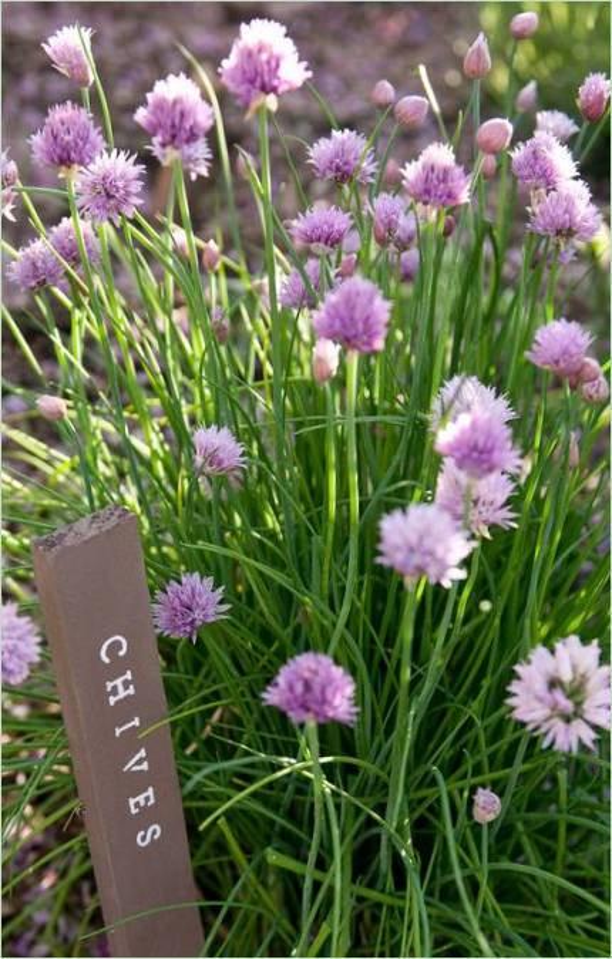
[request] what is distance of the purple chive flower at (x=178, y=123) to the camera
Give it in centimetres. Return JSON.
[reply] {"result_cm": 68.9}
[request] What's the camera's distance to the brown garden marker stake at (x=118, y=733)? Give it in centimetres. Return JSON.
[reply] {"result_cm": 71.7}
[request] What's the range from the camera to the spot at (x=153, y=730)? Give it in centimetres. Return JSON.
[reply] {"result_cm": 72.9}
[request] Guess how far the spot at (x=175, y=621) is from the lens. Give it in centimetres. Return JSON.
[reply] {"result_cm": 72.9}
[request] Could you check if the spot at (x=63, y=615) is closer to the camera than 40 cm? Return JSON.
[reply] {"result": false}
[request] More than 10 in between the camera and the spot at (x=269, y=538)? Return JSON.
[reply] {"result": true}
